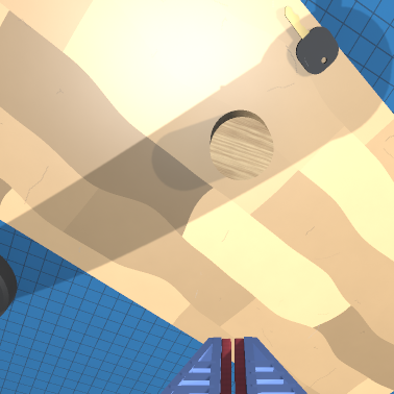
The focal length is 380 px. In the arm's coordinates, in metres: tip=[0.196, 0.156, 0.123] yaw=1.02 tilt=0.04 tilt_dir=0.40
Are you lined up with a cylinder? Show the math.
Cylinder: pixel (241, 145)
Spot straight below the gripper: (220, 129)
Offset right in the image ≈ 0.015 m
Offset up in the image ≈ -0.012 m
Image right, in the arm's axes = (cos(yaw), sin(yaw)) = (cos(1.02), sin(1.02)) = (0.523, 0.852)
Image up, in the arm's axes = (-sin(yaw), cos(yaw)) = (-0.852, 0.523)
Move = offset right × image right + offset up × image up = 0.015 × (0.523, 0.852) + (-0.012) × (-0.852, 0.523) = (0.018, 0.007) m
Target = tip + move = (0.196, 0.156) + (0.018, 0.007) = (0.214, 0.163) m
Distance to move = √(0.018² + 0.007²) = 0.019 m
Lined up (within 0.02 m)? 0.019 < 0.02, so yes
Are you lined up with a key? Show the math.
Key: pixel (313, 45)
Spot straight below the gripper: (220, 129)
Offset right in the image ≈ 0.066 m
Offset up in the image ≈ 0.051 m
Image right, in the arm's axes = (cos(yaw), sin(yaw)) = (cos(1.02), sin(1.02)) = (0.523, 0.852)
Image up, in the arm's axes = (-sin(yaw), cos(yaw)) = (-0.852, 0.523)
Move = offset right × image right + offset up × image up = 0.066 × (0.523, 0.852) + 0.051 × (-0.852, 0.523) = (-0.009, 0.083) m
Target = tip + move = (0.196, 0.156) + (-0.009, 0.083) = (0.187, 0.239) m
Distance to move = √((-0.009)² + 0.083²) = 0.083 m
Lined up (within 0.02 m)? 0.083 ≥ 0.02, so no
